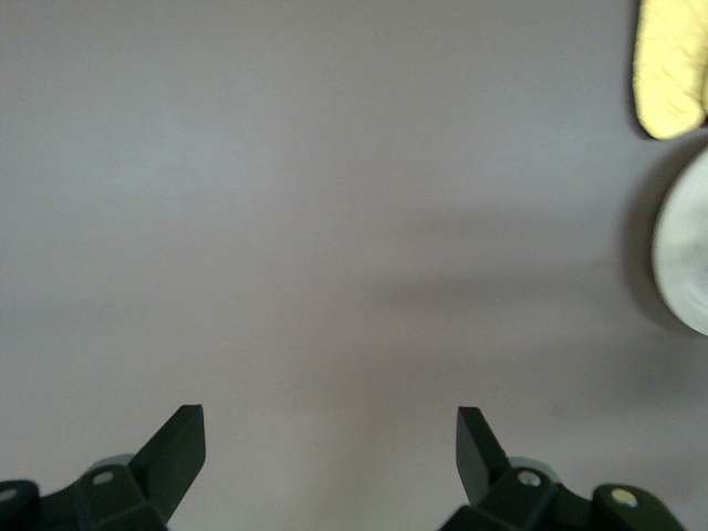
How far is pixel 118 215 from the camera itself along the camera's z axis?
0.558 meters

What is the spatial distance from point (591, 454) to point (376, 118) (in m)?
0.612

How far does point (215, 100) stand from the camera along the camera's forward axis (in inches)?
21.29

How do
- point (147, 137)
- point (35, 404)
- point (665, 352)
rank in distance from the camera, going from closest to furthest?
point (147, 137) → point (35, 404) → point (665, 352)

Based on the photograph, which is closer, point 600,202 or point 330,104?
point 330,104

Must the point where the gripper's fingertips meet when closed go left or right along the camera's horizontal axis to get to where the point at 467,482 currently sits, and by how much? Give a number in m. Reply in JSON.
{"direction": "right", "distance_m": 0.045}

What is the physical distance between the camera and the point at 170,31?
0.524 meters

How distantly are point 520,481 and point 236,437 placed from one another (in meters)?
0.599

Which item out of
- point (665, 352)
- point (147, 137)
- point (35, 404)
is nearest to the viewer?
point (147, 137)

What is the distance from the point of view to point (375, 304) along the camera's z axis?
603 mm

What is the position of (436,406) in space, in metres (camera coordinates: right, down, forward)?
(0.118, 0.204, 0.641)

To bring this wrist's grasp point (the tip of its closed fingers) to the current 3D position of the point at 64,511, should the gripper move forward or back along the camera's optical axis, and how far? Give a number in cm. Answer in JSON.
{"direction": "back", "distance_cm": 6.4}

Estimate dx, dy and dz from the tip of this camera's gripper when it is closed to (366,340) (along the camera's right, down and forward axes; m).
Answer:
(0.023, 0.037, 0.448)

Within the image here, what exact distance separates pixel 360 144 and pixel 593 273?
0.385 metres

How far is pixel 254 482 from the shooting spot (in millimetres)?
643

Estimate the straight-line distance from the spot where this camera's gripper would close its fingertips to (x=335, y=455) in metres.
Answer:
0.526

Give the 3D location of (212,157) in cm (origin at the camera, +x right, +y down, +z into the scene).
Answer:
(-18.7, -14.6, 55.3)

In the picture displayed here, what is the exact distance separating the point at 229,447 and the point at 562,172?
61.9cm

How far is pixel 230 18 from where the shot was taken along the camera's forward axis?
0.526 m

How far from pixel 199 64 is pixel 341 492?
0.636 meters

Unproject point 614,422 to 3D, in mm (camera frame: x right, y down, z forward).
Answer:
(405, 239, 669)

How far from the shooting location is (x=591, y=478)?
2.246 feet

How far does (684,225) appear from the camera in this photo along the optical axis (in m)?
0.598

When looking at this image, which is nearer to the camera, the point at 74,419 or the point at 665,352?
the point at 74,419

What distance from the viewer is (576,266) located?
617 mm

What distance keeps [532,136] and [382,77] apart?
0.715 ft

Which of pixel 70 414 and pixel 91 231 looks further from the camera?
pixel 70 414
